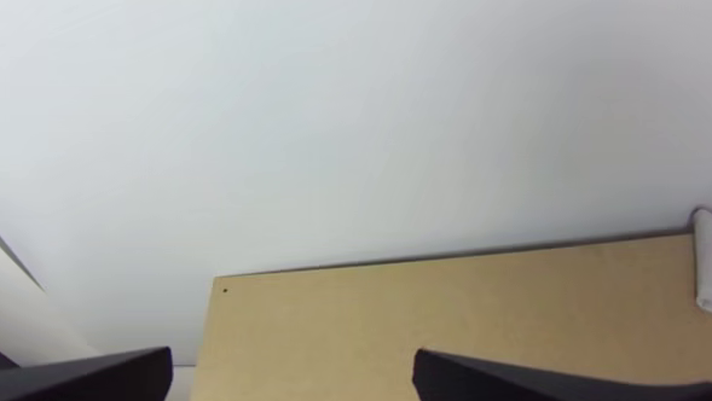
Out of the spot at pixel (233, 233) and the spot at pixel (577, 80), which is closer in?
the spot at pixel (577, 80)
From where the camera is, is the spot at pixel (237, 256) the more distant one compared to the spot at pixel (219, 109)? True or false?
true
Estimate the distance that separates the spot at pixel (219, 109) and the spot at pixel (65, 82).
about 18.6 cm
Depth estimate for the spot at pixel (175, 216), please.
about 53.9 cm
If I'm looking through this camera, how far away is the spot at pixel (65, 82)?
about 37.5 cm
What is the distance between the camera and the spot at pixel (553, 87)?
about 42.7 cm
